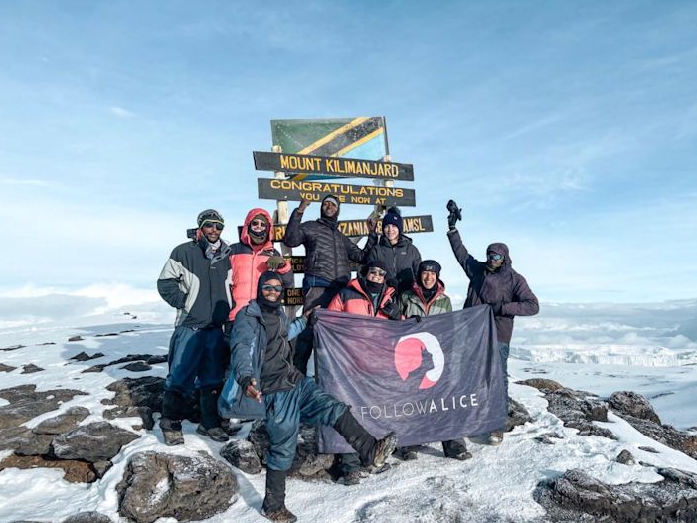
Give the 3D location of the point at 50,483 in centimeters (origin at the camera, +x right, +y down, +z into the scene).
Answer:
(-364, 271, 601)

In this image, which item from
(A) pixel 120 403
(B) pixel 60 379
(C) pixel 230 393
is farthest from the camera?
(B) pixel 60 379

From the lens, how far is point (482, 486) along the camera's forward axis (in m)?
5.58

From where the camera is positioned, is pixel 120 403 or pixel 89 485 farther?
pixel 120 403

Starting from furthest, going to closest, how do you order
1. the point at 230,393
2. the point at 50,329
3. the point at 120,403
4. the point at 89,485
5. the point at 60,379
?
the point at 50,329, the point at 60,379, the point at 120,403, the point at 89,485, the point at 230,393

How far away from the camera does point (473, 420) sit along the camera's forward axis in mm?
6536

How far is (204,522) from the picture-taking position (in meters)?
5.16

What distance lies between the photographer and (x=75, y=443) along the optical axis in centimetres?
627

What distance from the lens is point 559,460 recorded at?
6027mm

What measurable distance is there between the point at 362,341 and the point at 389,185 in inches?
216

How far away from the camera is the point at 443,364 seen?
6591 mm

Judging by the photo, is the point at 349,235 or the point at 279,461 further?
the point at 349,235

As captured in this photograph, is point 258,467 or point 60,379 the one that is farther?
point 60,379

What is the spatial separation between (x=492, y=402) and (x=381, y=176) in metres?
5.84

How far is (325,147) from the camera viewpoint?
10580 millimetres

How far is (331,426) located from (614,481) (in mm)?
3314

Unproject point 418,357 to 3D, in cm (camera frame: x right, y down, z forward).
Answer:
(94, 129, 652)

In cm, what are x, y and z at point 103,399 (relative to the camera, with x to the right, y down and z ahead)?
(-400, 225, 799)

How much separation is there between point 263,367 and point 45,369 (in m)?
8.20

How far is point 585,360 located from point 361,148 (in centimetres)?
3558

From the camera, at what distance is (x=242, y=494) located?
562 cm

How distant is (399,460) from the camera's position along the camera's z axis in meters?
6.36

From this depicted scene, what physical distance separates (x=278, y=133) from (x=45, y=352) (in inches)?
350
